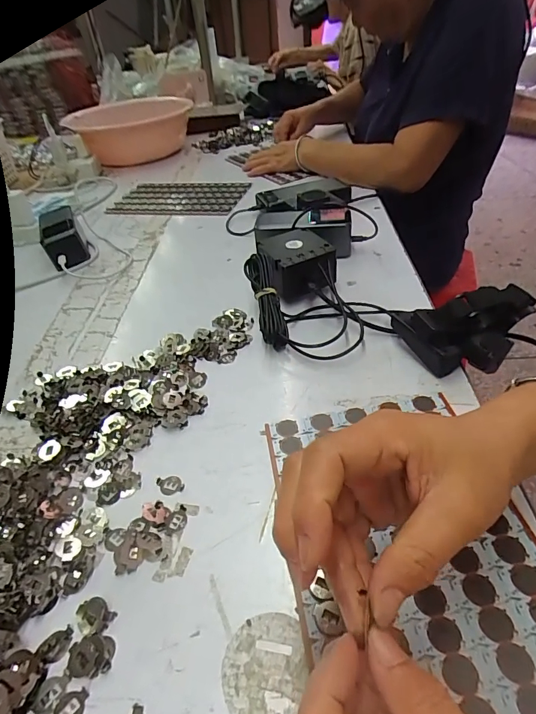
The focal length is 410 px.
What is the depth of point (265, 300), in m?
0.428
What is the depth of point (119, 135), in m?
1.036
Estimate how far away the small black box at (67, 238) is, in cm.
65.2
